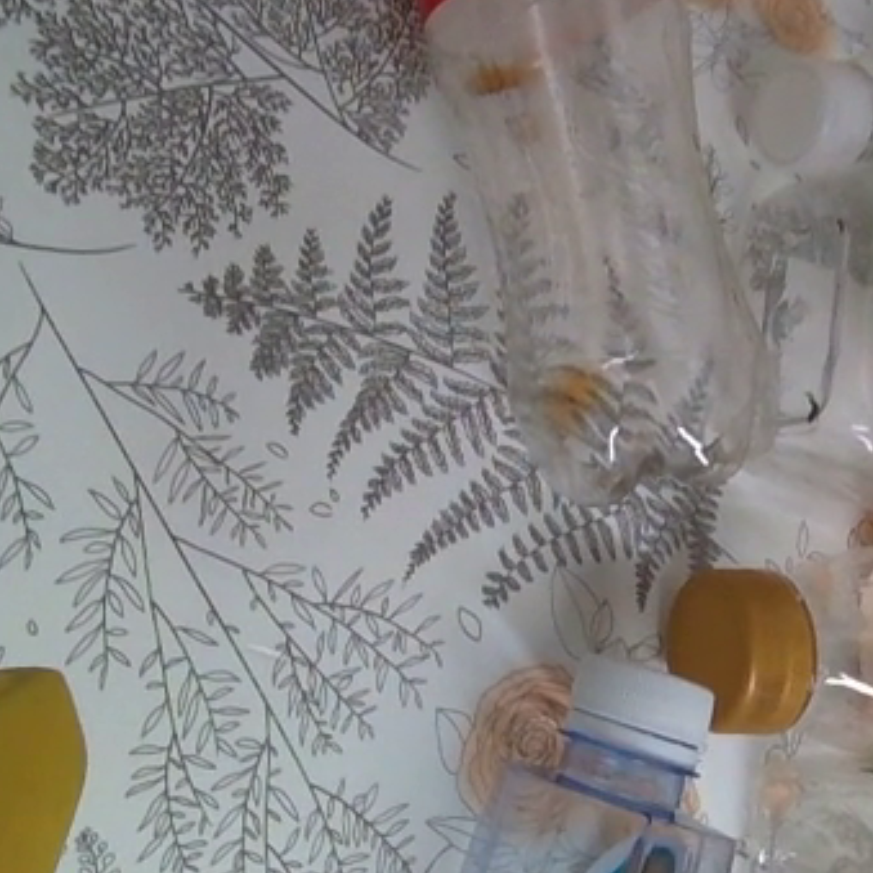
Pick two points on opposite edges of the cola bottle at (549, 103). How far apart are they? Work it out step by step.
Physical span ≈ 5.6 cm
Edge pixels: (459, 125), (692, 69)
Apparent span = √((692 − 459)² + (125 − 69)²) = 240 px
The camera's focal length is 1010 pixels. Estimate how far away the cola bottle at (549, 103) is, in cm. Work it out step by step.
Depth = focal length × physical span ÷ apparent span = 1010 × 5.6 ÷ 240 = 23.6 cm
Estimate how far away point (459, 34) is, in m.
0.225
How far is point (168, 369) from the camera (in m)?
0.217
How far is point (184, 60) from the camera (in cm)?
22.8
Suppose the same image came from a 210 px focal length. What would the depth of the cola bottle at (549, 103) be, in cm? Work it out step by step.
Depth = focal length × physical span ÷ apparent span = 210 × 5.6 ÷ 240 = 4.9 cm
